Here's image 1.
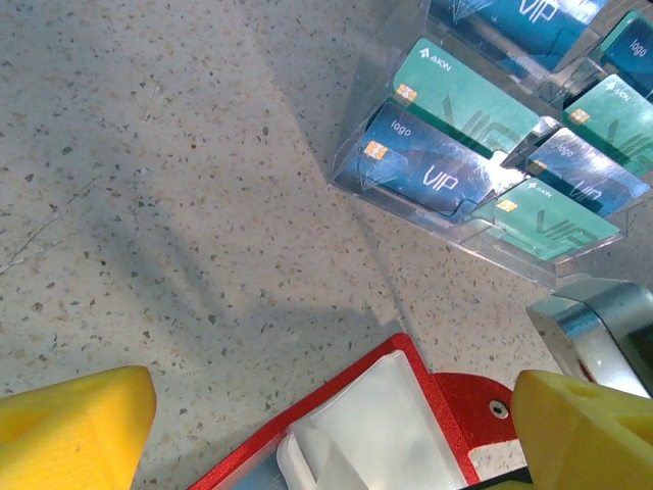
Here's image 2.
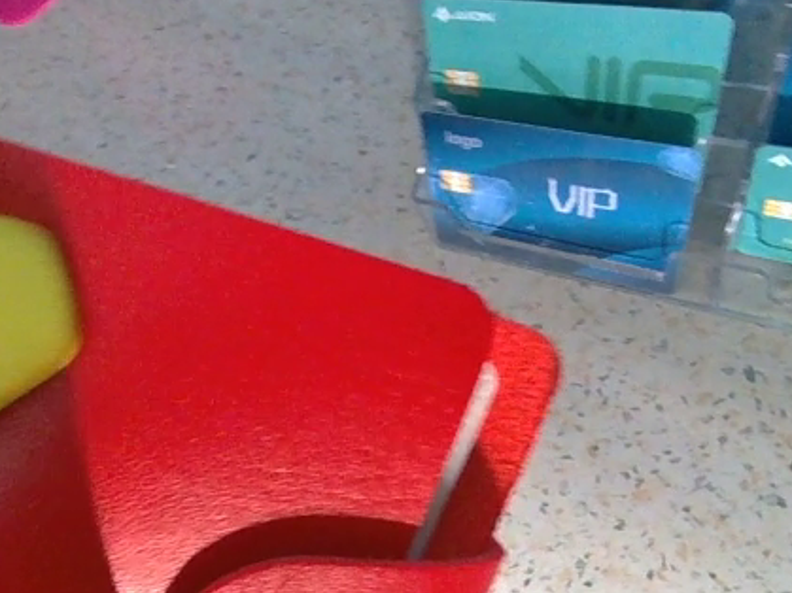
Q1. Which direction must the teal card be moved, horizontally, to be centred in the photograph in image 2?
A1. Left.

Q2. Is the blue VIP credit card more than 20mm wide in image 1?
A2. Yes.

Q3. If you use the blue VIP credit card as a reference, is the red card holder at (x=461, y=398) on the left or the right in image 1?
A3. Left.

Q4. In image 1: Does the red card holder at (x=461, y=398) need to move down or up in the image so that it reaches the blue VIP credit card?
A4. Up.

